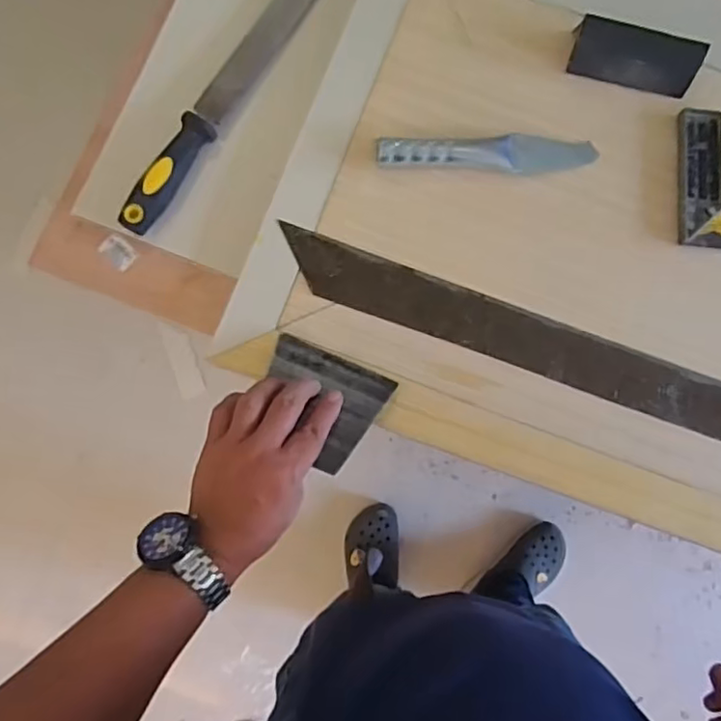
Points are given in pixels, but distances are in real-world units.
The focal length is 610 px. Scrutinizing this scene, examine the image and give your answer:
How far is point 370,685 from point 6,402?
1.934 meters

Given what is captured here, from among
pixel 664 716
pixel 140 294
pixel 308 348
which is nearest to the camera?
pixel 308 348

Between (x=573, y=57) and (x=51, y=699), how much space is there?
0.629m

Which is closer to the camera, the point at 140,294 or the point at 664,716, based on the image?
the point at 140,294

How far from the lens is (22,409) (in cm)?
200.5

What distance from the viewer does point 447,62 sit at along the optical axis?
0.559 m

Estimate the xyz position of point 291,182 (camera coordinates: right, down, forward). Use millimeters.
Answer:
(-58, -154, 548)

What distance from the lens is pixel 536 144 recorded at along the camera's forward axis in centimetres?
54.2

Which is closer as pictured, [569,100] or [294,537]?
[569,100]

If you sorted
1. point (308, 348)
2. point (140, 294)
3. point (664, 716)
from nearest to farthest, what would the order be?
point (308, 348) < point (140, 294) < point (664, 716)

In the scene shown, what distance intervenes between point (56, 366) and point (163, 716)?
1130 millimetres

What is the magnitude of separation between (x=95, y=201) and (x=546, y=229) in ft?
1.306

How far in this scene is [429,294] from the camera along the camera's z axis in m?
0.528

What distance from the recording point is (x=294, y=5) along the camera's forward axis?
0.585 m

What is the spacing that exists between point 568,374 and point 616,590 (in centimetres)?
93.3

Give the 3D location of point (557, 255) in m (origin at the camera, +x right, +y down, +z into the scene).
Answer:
(0.184, -0.097, 0.560)

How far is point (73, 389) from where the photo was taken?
80.05 inches

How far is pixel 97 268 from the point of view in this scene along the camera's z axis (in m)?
0.559

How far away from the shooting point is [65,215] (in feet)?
1.835

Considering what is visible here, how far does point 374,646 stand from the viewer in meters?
0.402

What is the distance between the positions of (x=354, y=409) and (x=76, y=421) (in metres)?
1.834

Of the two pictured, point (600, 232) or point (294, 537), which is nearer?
point (600, 232)

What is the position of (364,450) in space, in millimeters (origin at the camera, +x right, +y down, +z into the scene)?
(12, 192, 1297)
